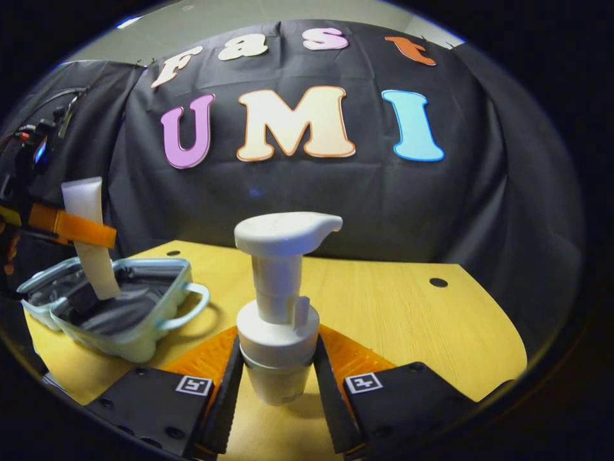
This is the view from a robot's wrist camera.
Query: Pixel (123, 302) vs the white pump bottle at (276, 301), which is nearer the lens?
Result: The white pump bottle at (276, 301).
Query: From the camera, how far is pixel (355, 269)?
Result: 59.4 centimetres.
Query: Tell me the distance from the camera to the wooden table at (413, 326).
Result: 32.2 centimetres.
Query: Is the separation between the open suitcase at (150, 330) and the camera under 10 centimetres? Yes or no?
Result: No.
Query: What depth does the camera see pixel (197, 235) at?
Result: 75.3 centimetres.
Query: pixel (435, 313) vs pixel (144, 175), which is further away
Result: Pixel (144, 175).
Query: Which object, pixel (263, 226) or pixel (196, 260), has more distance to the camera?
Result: Pixel (196, 260).
